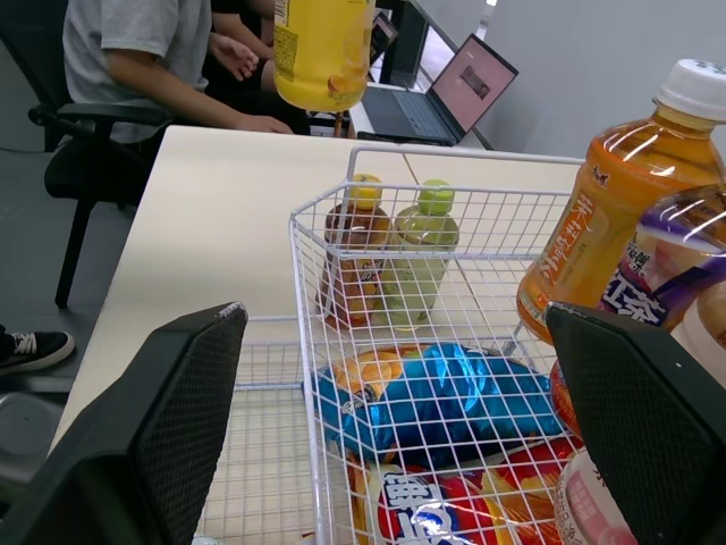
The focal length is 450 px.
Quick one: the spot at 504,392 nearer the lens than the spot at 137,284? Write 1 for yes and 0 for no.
1

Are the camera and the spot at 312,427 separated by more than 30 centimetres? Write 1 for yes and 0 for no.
0

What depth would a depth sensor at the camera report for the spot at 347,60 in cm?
~24.4 centimetres

